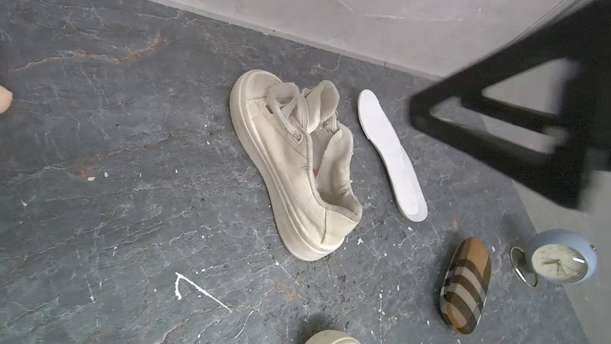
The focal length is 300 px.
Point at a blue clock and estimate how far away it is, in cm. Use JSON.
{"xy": [559, 259], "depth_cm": 51.7}
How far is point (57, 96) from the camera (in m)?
0.33
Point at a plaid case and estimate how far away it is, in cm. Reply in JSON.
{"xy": [464, 284], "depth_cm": 42.8}
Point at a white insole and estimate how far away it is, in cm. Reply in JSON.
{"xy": [391, 153], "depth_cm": 52.3}
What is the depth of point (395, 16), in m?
0.58
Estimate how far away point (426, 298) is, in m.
0.44
